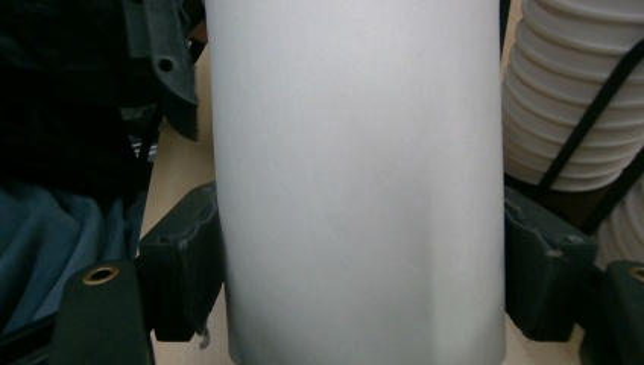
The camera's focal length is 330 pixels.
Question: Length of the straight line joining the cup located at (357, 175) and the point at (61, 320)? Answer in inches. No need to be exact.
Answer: Approx. 2 in

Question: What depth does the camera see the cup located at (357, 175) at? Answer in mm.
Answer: Approx. 59 mm

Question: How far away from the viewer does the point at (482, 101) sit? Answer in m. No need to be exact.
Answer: Approx. 0.07 m

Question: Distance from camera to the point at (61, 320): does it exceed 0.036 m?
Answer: Yes

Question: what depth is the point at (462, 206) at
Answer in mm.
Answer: Approx. 64 mm

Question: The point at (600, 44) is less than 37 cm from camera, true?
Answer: Yes

